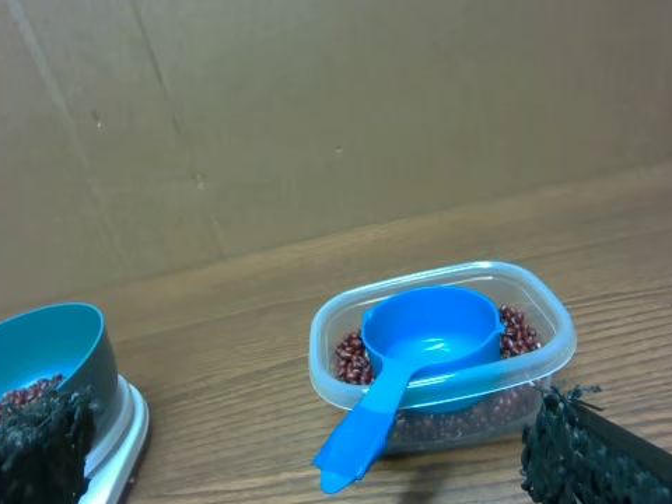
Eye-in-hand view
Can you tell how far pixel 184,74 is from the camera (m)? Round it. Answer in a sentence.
Measured from the camera, pixel 184,74 is 0.54 m away.
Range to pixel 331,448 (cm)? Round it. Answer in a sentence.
Measured from the camera, pixel 331,448 is 21 cm away.
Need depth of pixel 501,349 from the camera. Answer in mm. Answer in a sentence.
The camera sees pixel 501,349 at a depth of 306 mm.
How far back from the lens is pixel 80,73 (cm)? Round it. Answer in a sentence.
The z-distance from the camera to pixel 80,73 is 54 cm.
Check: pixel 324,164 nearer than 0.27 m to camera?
no
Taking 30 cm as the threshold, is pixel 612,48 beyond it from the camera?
yes
